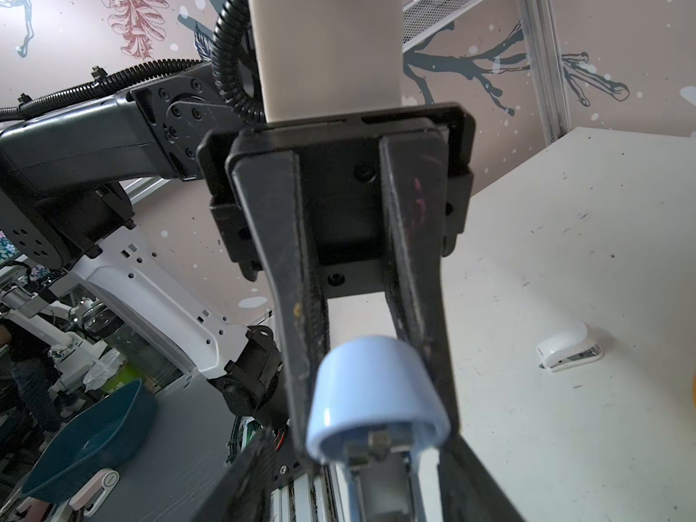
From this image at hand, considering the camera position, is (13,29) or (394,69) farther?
(13,29)

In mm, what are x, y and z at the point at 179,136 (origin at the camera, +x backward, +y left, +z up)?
(-216, 112, 78)

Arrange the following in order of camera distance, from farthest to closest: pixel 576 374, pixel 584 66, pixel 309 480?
pixel 584 66, pixel 309 480, pixel 576 374

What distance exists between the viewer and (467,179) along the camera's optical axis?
12.3 centimetres

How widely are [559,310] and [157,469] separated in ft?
2.230

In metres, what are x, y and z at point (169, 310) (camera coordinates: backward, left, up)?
(-0.371, 0.203, -0.052)

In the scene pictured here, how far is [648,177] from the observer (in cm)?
48.2

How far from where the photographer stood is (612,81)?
0.588 m

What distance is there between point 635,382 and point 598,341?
0.173 feet

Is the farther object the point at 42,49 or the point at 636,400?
the point at 42,49

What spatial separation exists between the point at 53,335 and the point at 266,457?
1313mm

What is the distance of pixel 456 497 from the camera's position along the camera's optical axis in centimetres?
7.7

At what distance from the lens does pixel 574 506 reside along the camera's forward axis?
0.267 metres

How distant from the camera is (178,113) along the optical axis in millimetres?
209

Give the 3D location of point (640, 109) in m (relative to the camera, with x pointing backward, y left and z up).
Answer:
(-0.566, -0.533, 0.259)

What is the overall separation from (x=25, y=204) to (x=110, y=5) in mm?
417

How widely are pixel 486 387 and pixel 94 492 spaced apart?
0.673 metres

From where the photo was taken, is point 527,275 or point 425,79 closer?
point 527,275

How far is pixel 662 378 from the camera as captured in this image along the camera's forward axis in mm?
297

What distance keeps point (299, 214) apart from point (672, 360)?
1.330 feet

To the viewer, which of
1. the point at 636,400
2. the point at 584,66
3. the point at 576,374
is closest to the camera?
the point at 636,400

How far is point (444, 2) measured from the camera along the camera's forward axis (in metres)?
0.566

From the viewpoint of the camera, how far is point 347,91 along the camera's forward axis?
113mm
